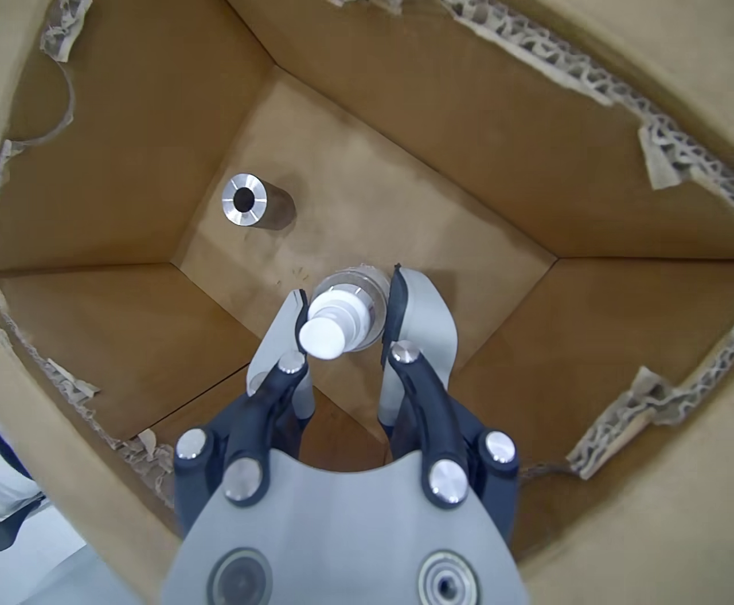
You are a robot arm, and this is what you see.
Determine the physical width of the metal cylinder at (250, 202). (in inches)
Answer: 1.3 inches
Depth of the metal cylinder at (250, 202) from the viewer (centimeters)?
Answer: 20.8 centimeters
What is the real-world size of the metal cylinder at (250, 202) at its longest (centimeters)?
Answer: 5.7 centimeters
